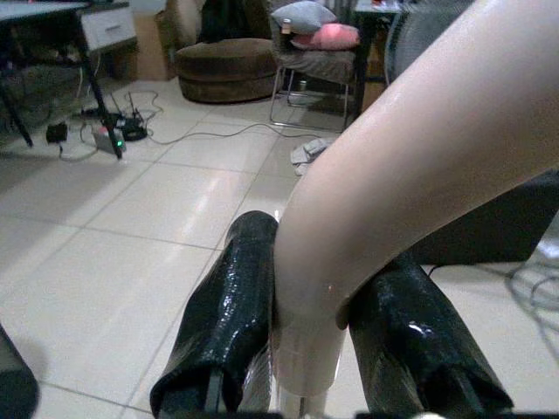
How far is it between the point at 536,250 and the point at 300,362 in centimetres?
131.1

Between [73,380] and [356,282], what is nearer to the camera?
[356,282]

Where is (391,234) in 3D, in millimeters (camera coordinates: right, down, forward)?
(19, 5, 62)

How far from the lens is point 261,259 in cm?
6.6

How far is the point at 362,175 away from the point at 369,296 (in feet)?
0.075

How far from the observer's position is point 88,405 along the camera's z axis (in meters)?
0.777

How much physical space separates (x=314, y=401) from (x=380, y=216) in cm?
8.2

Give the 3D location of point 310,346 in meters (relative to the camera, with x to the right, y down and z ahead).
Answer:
(0.007, 0.032, 0.081)

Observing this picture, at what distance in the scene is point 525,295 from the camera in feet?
3.245

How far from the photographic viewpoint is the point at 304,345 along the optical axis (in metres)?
0.081

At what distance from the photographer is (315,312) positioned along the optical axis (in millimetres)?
71

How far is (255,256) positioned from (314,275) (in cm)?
1.2

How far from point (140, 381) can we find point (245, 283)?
90.4 cm

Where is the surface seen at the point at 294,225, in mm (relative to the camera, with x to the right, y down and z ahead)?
(3, 3, 66)

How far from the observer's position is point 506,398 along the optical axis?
6.1 centimetres

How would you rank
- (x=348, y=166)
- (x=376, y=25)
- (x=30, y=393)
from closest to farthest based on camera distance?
(x=348, y=166) < (x=30, y=393) < (x=376, y=25)

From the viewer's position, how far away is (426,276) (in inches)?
2.62

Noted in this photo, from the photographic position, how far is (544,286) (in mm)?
1017

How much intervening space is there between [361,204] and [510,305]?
1.124 m

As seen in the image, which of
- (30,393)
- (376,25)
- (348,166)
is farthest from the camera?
(376,25)

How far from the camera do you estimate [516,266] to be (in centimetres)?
107.9

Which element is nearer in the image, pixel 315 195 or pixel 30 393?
pixel 315 195
